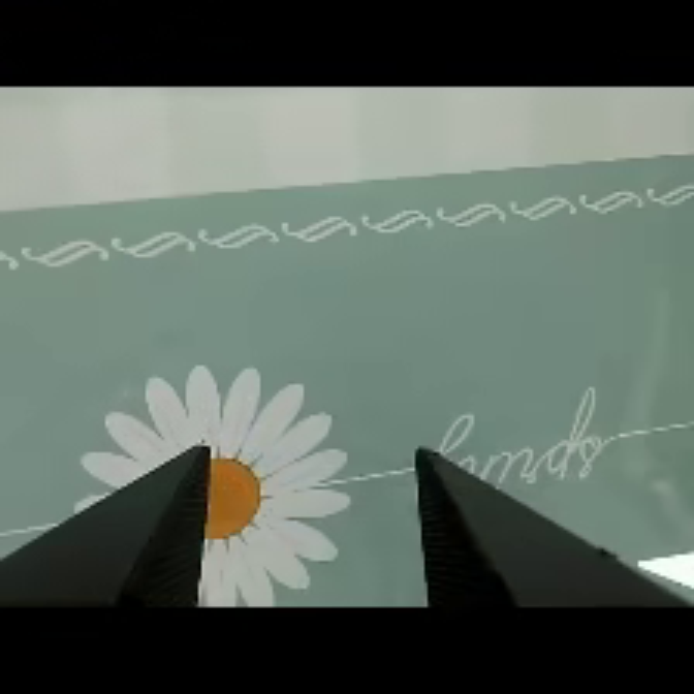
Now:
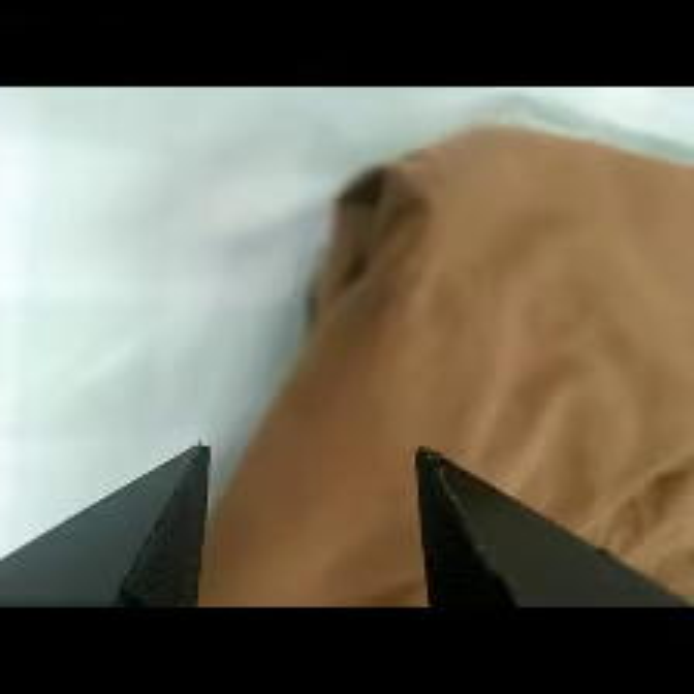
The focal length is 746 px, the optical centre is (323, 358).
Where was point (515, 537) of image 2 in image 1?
on the gripper
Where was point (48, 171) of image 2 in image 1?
out of view
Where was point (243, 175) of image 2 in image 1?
out of view
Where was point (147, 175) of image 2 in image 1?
out of view
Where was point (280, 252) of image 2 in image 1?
out of view
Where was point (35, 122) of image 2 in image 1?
out of view
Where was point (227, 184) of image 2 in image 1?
out of view
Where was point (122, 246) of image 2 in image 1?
out of view
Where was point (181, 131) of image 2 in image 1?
out of view
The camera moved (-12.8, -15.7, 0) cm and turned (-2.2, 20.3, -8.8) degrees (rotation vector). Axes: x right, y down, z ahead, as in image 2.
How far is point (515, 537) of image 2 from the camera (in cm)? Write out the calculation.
In image 1: it moves with the camera, so can't triangulate
Depth ~ 8.3 cm
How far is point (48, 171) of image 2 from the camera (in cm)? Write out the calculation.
In image 1: out of view, so can't triangulate
Depth ~ 19.5 cm
